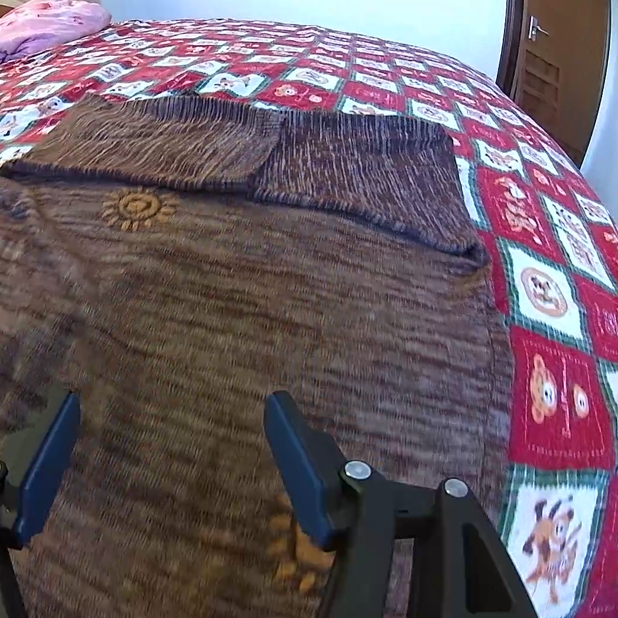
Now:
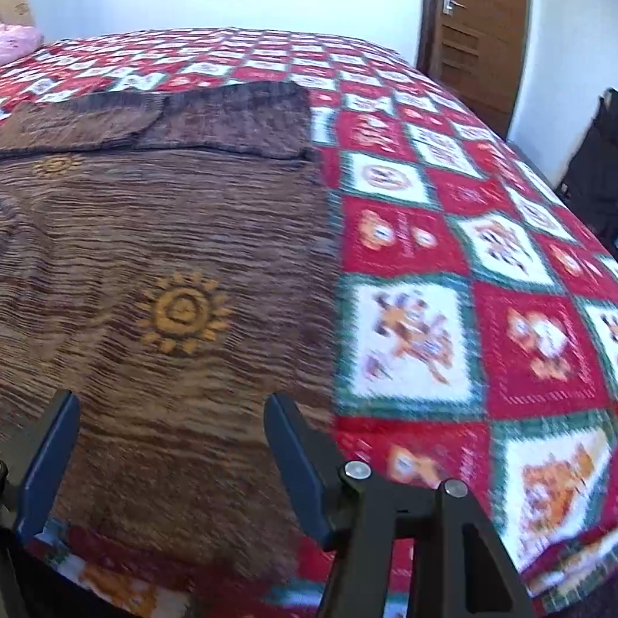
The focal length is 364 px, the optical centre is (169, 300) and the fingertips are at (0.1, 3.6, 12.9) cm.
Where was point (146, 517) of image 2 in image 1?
out of view
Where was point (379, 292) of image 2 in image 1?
[539, 498]
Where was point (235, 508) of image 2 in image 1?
out of view
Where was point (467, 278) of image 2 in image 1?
[610, 474]
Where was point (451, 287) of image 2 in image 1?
[597, 487]
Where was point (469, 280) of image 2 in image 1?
[611, 475]
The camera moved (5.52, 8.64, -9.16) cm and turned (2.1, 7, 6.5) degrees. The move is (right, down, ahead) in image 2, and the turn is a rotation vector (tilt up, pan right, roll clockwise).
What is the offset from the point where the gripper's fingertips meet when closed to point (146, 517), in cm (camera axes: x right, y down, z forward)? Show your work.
In image 1: out of view, so can't triangulate
Estimated depth ≈ 12.9 cm
Right of the camera ≈ -0.9 cm
Down from the camera ≈ 8.9 cm
Offset = (right, down, depth) - fingertips = (-0.9, 8.9, 12.9) - (0.1, 3.6, 12.9) = (-1.0, 5.3, 0.0) cm
Between the fingers? no
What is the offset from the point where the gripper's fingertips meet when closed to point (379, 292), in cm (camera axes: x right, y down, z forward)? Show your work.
In image 1: (539, 498)
Lens distortion: too large to triangulate
Estimated depth ≈ 19.8 cm
Right of the camera ≈ 12.9 cm
Down from the camera ≈ -0.5 cm
Offset = (right, down, depth) - fingertips = (12.9, -0.5, 19.8) - (0.1, 3.6, 12.9) = (12.8, -4.1, 6.9) cm
Between the fingers? no
